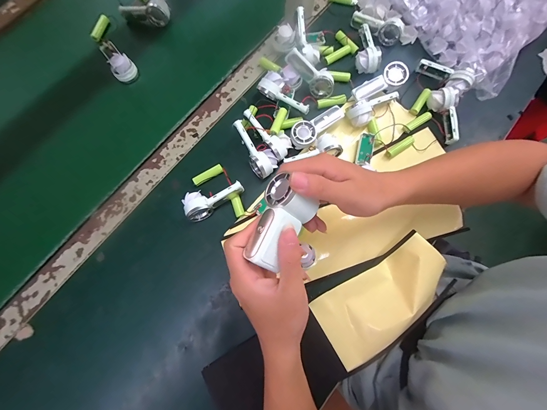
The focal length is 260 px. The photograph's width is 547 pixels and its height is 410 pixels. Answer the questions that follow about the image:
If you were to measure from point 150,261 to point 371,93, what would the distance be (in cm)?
44.4

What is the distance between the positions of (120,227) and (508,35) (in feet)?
2.27

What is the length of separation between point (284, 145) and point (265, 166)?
45mm

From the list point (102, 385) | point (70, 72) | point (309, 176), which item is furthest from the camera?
point (70, 72)

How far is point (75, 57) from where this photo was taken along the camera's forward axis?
0.61m

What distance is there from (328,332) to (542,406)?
219mm

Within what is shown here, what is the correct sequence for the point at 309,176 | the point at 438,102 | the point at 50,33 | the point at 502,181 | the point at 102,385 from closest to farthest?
the point at 309,176, the point at 502,181, the point at 102,385, the point at 438,102, the point at 50,33

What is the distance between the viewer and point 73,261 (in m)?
0.40

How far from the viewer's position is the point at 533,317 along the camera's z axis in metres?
0.23

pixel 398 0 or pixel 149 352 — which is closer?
pixel 149 352

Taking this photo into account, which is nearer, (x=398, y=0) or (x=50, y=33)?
(x=398, y=0)

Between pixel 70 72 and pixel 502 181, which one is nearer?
pixel 502 181

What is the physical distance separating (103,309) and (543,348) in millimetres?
505

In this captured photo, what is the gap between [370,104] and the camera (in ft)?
1.37

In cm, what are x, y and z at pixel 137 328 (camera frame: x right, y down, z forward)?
(-19.7, 18.0, 37.7)

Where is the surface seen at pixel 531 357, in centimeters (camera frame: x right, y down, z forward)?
(21.8, 12.9, 21.8)

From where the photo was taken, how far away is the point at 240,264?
244mm

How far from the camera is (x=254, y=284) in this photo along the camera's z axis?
0.783ft

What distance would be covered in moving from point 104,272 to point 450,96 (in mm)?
608

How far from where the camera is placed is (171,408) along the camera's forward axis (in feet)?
1.17

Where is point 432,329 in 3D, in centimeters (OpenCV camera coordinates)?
(22.1, 17.4, 36.0)

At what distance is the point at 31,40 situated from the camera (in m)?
0.55

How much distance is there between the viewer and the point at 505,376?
0.751ft
